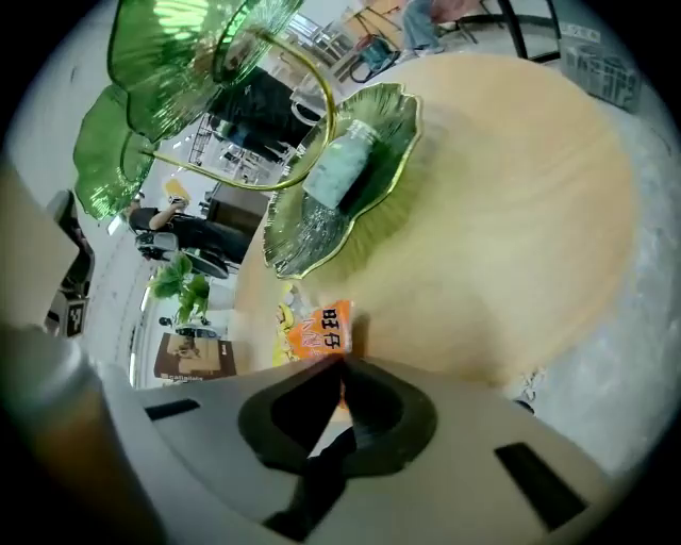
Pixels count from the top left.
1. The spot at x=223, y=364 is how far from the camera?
Roughly 39.9 cm.
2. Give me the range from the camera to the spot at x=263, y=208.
Roughly 153.6 cm.
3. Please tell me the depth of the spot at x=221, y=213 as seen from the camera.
Roughly 126.2 cm.
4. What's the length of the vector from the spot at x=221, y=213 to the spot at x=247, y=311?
Roughly 141.6 cm.
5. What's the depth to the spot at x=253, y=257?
Roughly 44.2 cm.
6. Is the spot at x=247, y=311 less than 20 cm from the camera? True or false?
False.
